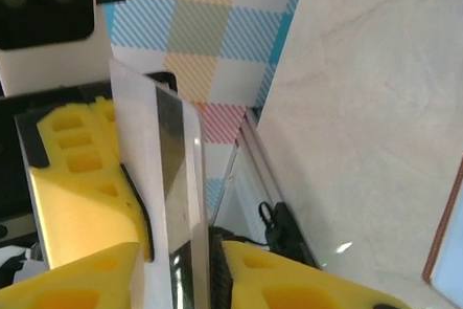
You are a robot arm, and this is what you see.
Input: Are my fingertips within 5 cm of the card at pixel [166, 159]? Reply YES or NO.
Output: YES
